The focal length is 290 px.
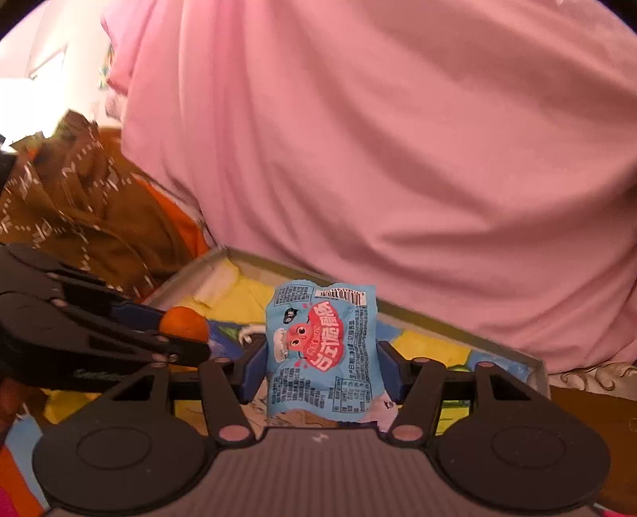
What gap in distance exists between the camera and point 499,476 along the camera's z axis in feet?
0.122

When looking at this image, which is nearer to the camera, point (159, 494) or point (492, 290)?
point (159, 494)

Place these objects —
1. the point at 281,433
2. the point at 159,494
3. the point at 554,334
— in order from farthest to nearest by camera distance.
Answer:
the point at 554,334, the point at 281,433, the point at 159,494

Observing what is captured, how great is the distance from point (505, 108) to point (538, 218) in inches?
4.44

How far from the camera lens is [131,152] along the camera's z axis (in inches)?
13.48

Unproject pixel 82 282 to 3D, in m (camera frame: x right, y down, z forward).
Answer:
(-0.149, 0.004, 0.139)

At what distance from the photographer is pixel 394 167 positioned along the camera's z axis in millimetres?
256

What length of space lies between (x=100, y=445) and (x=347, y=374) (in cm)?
9.5

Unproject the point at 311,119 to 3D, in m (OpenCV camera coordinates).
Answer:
(-0.010, -0.160, 0.274)

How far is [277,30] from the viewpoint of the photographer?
0.843ft

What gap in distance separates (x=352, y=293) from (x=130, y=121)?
1.409 ft

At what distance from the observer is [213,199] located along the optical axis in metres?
0.320

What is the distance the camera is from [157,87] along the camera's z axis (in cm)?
31.3

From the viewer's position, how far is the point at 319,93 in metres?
0.265

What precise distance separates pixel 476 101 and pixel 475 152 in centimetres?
5.9

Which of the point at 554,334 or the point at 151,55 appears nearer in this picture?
the point at 554,334

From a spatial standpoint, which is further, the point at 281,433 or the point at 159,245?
the point at 159,245

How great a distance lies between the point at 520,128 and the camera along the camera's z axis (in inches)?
8.22

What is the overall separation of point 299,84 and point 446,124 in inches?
6.26

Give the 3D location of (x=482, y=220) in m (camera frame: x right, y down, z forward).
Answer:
(0.144, -0.050, 0.234)

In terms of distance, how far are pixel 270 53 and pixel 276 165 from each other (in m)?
0.146

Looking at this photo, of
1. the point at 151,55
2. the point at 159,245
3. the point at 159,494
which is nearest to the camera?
the point at 159,494

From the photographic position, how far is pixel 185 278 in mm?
266
